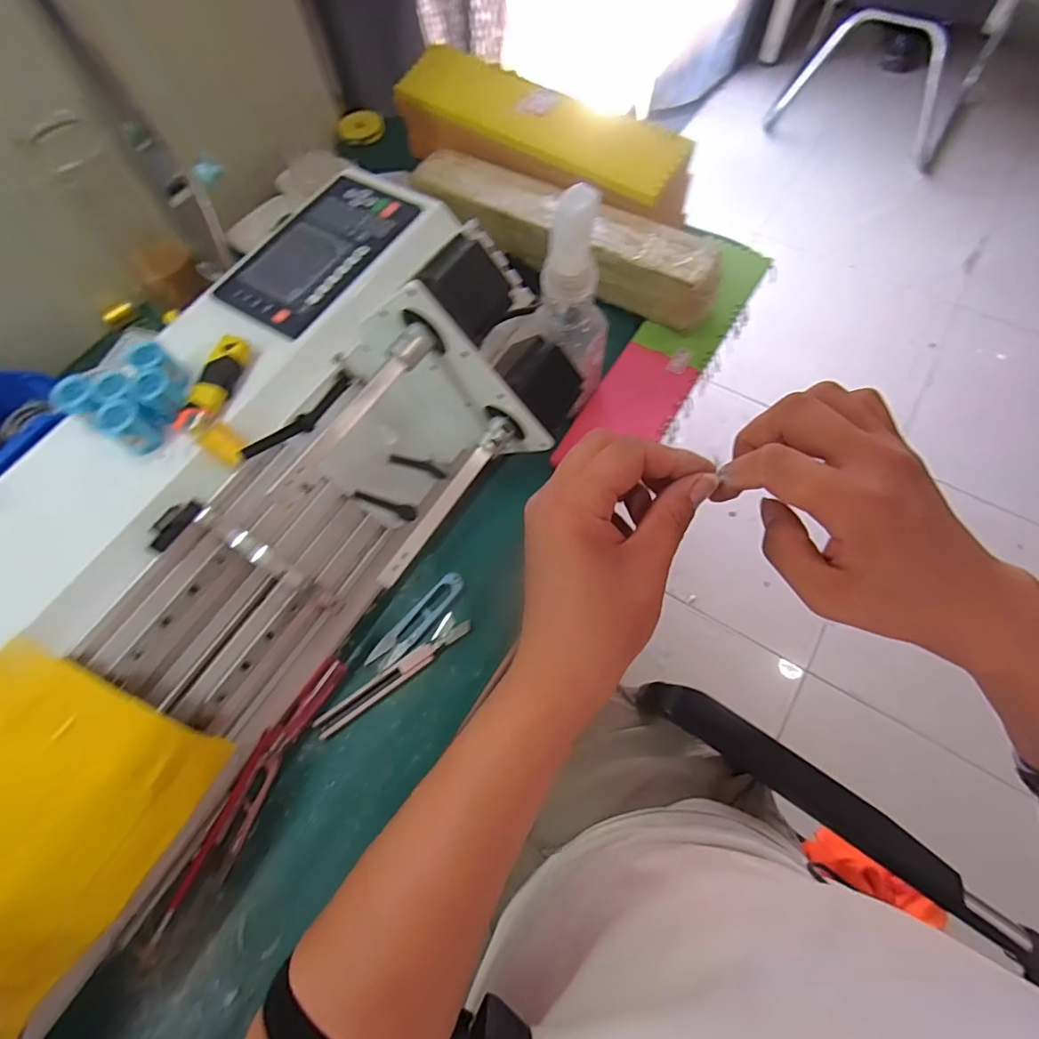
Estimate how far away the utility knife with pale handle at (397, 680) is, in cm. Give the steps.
Opposite edges: (318, 736), (463, 621)
Actual size across the view: about 14.8 cm
Size in the image = sqrt((463 - 318)^2 + (736 - 621)^2) = 185 px
Focal length: about 520 px
Distance = focal length * actual size / size in the image = 520 * 14.8 / 185 = 41.6 cm
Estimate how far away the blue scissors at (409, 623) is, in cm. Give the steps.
Opposite edges: (458, 573), (367, 666)
Actual size across the view: about 10.9 cm
Size in the image = sqrt((458 - 367)^2 + (666 - 573)^2) = 130 px
Distance = focal length * actual size / size in the image = 520 * 10.9 / 130 = 43.6 cm
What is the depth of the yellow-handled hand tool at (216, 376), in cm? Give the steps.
Opposite edges: (241, 338), (201, 412)
Actual size across the view: about 6.0 cm
Size in the image = sqrt((241 - 201)^2 + (412 - 338)^2) = 84 px
Distance = focal length * actual size / size in the image = 520 * 6.0 / 84 = 37.1 cm
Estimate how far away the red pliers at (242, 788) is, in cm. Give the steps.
Opposite edges: (329, 659), (156, 947)
Actual size across the view: about 24.9 cm
Size in the image = sqrt((329 - 156)^2 + (947 - 659)^2) = 336 px
Distance = focal length * actual size / size in the image = 520 * 24.9 / 336 = 38.5 cm
